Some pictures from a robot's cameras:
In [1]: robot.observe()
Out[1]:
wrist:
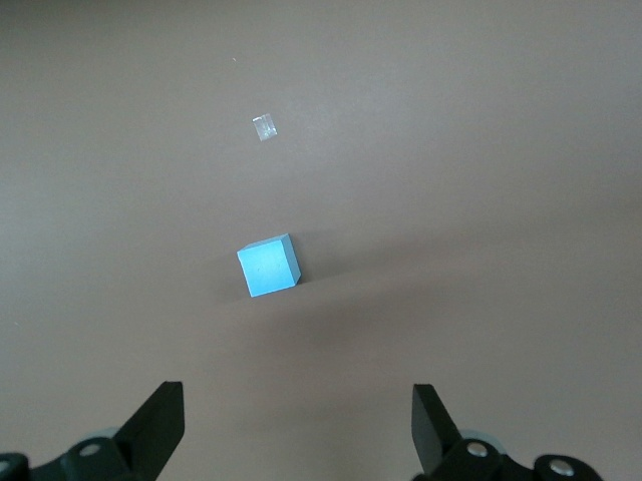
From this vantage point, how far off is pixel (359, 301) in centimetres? 52.3 centimetres
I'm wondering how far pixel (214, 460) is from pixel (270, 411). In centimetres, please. 12.4 centimetres
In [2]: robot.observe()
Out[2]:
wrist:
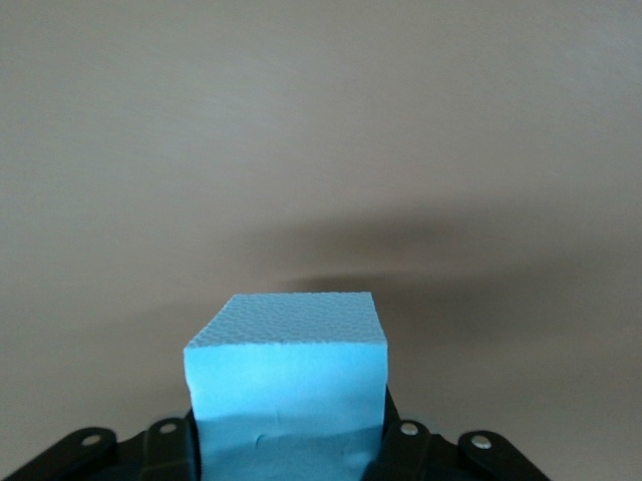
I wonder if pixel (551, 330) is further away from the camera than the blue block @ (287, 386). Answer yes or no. yes
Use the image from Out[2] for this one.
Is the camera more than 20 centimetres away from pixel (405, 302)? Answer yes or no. yes
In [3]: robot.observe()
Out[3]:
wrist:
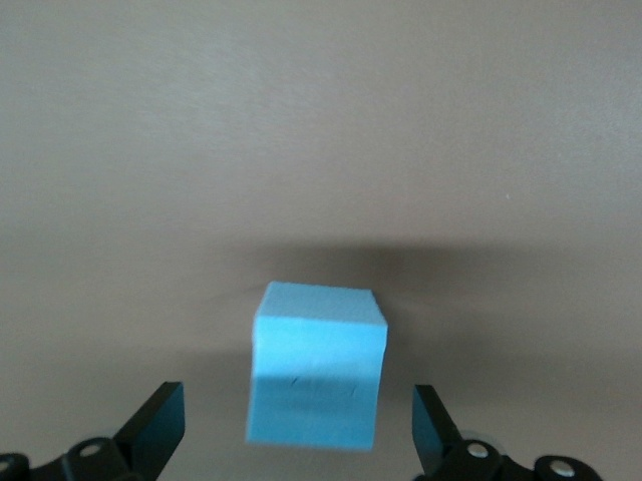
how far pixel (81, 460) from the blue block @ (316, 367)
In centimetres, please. 8.1 centimetres
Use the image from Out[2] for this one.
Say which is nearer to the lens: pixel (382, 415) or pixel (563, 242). pixel (382, 415)
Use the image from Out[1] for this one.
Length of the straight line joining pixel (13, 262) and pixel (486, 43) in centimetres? 66.8 centimetres
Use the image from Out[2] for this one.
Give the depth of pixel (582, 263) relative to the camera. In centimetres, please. 25.6 centimetres
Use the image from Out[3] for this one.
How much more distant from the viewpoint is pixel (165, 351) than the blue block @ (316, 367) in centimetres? 7.3 centimetres
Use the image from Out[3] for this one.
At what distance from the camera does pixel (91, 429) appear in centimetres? 23.4 centimetres
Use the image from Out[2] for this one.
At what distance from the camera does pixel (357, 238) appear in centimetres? 25.4 centimetres
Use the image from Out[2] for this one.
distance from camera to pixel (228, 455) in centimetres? 12.6 centimetres
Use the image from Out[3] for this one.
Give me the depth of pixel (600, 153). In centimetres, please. 21.3 centimetres
